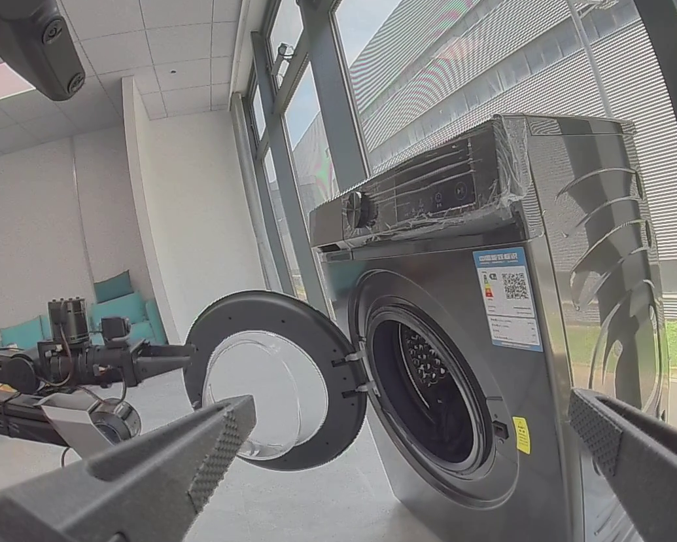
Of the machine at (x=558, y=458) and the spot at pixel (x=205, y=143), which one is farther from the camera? the spot at pixel (x=205, y=143)
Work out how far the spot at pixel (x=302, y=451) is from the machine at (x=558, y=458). approx. 63 cm
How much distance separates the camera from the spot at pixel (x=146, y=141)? approx. 380 cm
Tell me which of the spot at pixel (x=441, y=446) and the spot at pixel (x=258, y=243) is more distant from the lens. the spot at pixel (x=258, y=243)
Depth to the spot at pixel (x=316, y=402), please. approx. 76 cm
